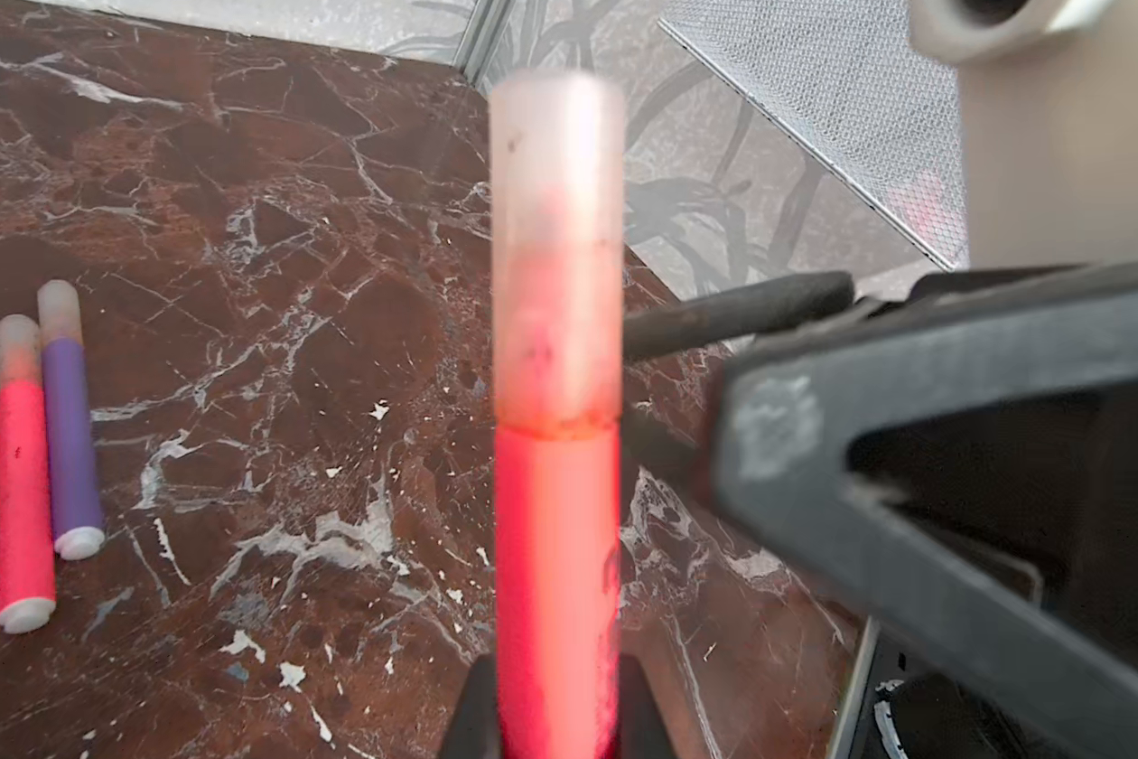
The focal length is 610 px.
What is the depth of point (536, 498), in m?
0.067
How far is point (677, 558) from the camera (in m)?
0.406
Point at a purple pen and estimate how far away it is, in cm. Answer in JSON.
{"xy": [79, 519], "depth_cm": 23.4}
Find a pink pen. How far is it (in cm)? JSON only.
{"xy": [555, 112], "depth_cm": 6.2}
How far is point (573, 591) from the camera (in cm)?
6.8
